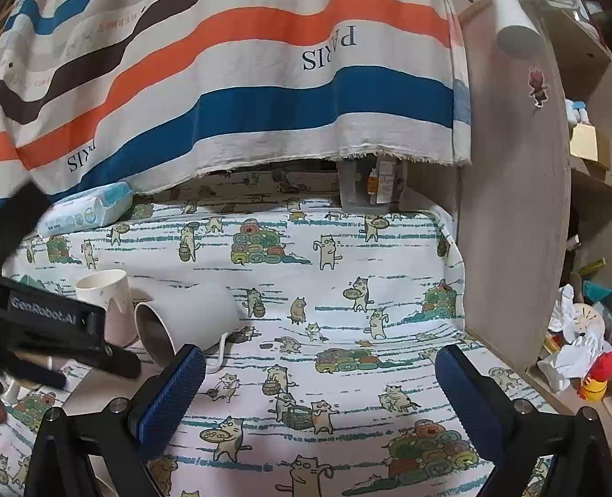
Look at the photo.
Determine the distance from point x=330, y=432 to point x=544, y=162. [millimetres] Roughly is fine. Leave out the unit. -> 346
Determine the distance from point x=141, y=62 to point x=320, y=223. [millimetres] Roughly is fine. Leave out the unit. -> 427
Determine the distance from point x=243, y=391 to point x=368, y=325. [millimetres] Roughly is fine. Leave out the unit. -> 226
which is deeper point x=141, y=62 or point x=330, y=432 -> point x=141, y=62
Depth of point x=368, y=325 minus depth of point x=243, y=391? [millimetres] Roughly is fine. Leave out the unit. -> 159
